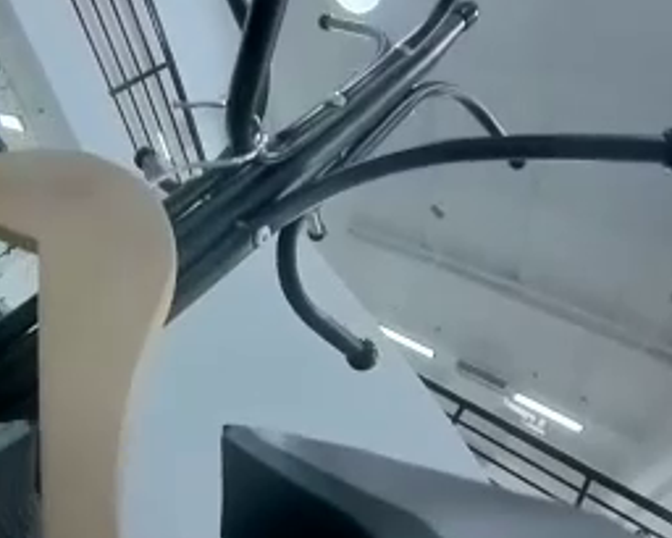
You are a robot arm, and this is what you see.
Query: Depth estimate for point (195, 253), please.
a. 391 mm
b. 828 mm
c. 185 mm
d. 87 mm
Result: c
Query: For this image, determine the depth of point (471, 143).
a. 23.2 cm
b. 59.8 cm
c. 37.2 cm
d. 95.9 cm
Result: a
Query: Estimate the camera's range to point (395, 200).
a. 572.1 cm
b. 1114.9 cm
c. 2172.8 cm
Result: a
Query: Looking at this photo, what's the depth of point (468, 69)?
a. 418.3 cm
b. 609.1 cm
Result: a
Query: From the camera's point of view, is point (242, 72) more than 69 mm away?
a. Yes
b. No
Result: a
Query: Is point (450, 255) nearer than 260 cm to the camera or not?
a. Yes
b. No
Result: b
